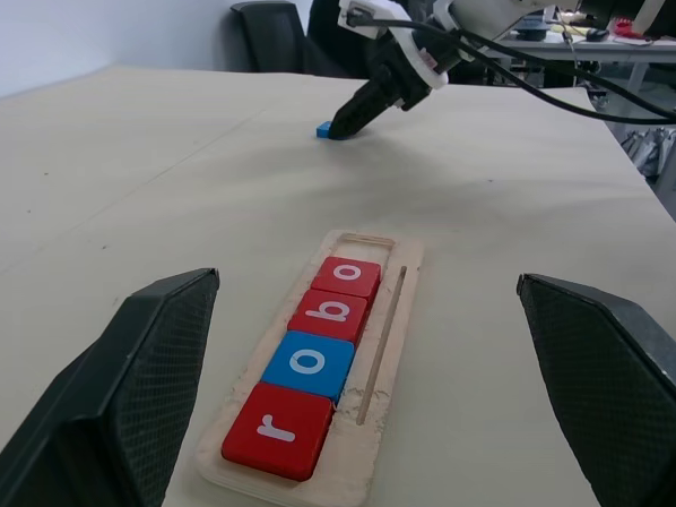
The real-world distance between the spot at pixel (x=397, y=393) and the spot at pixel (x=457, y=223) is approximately 156 mm.
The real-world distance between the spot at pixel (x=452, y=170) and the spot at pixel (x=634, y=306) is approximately 328 mm.
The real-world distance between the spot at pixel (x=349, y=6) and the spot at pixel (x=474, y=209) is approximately 203 mm.
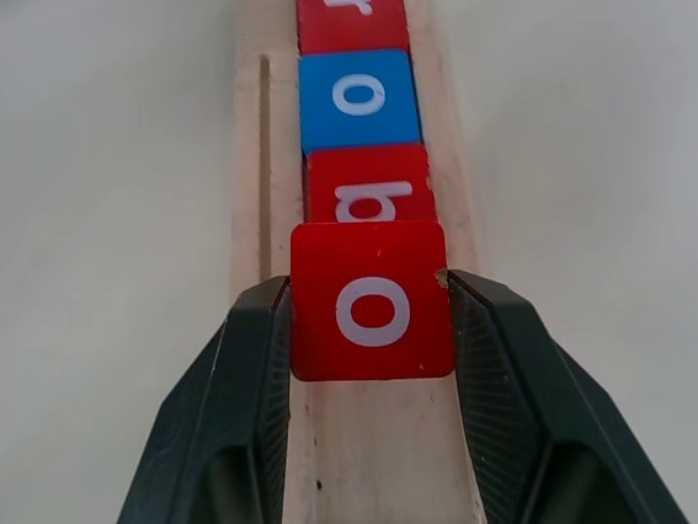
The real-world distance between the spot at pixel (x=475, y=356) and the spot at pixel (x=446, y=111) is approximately 81 mm.
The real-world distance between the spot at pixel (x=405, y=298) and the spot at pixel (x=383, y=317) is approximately 6 mm.
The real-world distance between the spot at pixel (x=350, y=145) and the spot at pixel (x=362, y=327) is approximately 48 mm.
